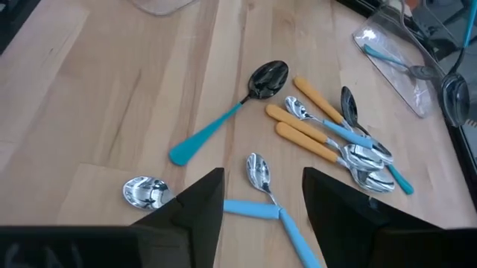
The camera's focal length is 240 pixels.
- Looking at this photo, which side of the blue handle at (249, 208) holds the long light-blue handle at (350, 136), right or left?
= right
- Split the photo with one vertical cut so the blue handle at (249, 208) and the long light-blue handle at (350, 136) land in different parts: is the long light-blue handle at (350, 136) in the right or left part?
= right
